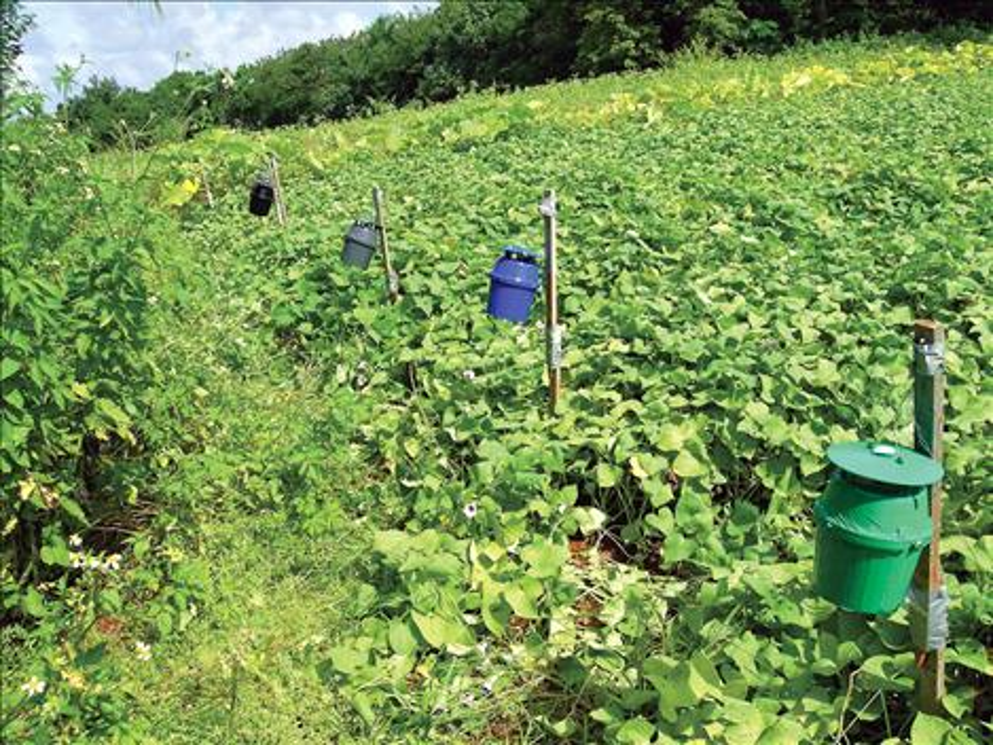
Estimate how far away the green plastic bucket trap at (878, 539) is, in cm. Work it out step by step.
Edge pixels: (878, 442), (878, 615)
Real size ≈ 35.2 cm
Size in pixels = 615 - 442 = 173 px
Focal length ≈ 920 px
Depth = focal length · real size / size in pixels = 920 · 35.2 / 173 = 187.2 cm
